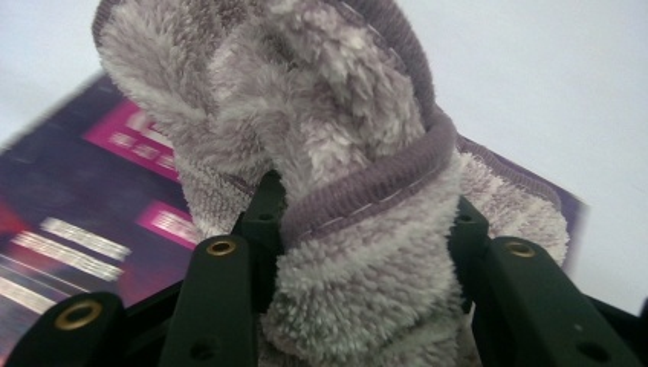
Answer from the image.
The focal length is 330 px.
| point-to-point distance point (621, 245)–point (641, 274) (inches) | 0.4 |
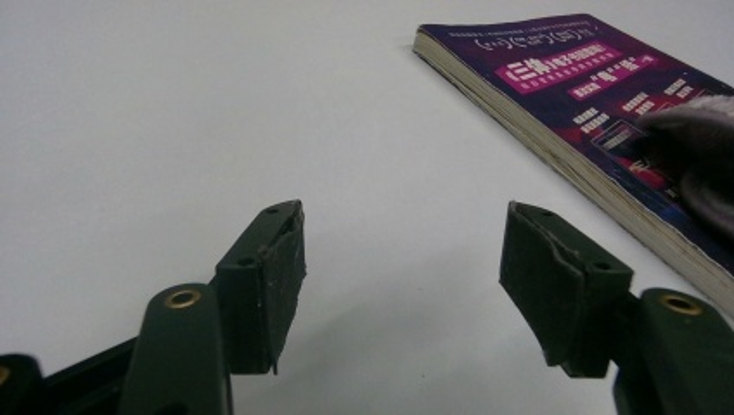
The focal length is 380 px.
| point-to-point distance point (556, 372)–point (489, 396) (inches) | 1.0 |
